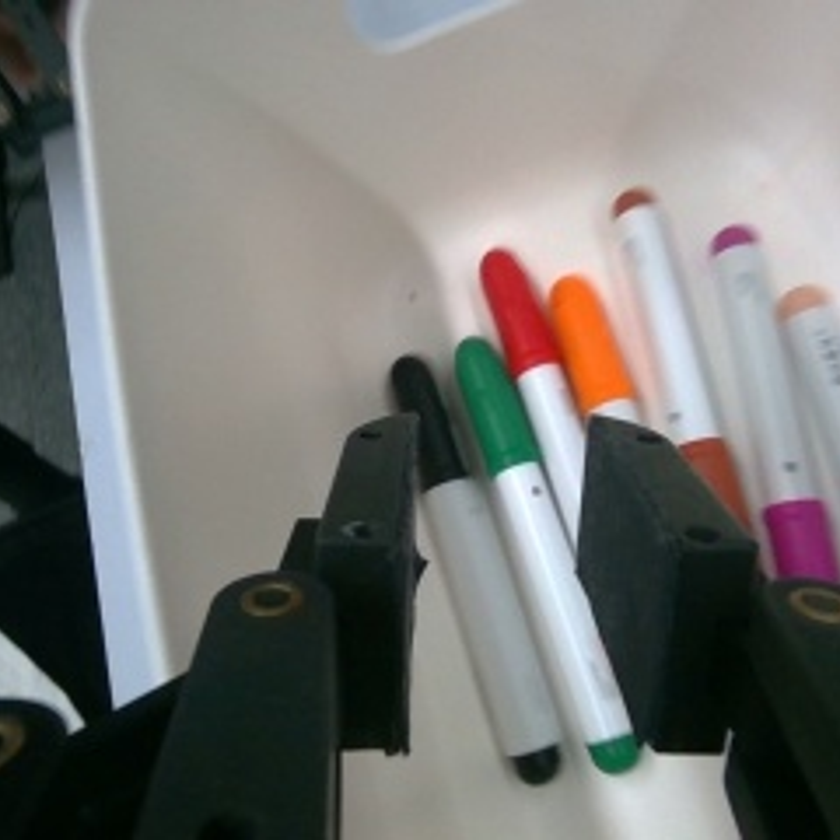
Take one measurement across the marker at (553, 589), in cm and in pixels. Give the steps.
Actual span ≈ 13.1 cm
Opposite edges: (470, 342), (614, 770)
Span in the image = sqrt((614 - 470)^2 + (770 - 342)^2) = 452 px
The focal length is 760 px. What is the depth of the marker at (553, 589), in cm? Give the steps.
Depth = focal length * actual span / span in the image = 760 * 13.1 / 452 = 22.0 cm
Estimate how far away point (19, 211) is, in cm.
123.9
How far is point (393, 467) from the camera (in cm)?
8.9
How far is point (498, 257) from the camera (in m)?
0.254
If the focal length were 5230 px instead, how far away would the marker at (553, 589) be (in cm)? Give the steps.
Depth = focal length * actual span / span in the image = 5230 * 13.1 / 452 = 151.6 cm
